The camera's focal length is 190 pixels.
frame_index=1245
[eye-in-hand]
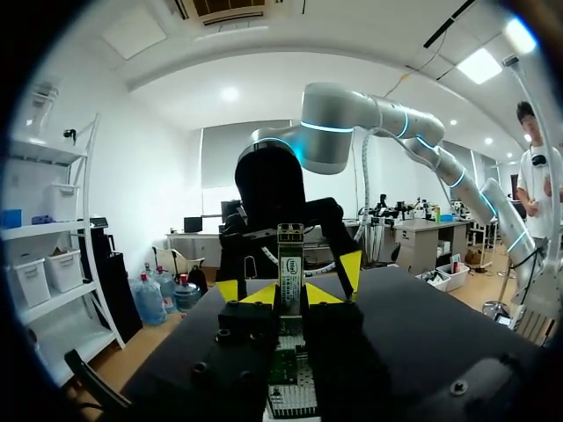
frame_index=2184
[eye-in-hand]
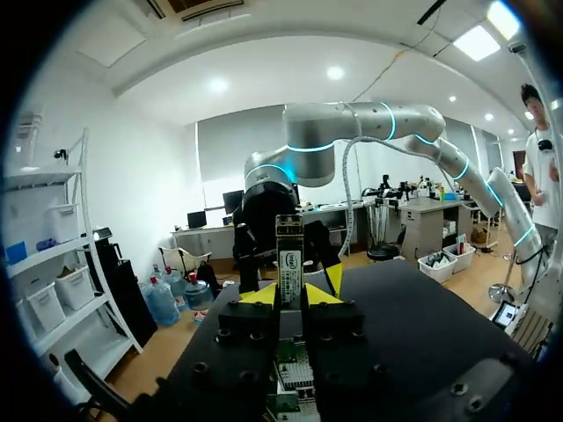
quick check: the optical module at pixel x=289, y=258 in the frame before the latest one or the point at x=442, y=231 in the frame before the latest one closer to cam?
the optical module at pixel x=289, y=258 in the frame before the latest one

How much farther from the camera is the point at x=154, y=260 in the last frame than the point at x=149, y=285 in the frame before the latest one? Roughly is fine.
0.6 m

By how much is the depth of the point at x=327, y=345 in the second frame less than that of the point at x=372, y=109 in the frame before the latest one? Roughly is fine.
0.2 m

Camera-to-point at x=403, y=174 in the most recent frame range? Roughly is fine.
approximately 2.7 m

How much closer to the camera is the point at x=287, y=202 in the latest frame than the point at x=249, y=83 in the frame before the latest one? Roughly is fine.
1.6 m

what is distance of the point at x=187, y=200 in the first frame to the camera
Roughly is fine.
approximately 3.0 m

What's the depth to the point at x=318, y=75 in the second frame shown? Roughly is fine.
approximately 1.9 m

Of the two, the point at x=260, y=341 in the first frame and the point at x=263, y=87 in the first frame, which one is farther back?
the point at x=263, y=87 in the first frame

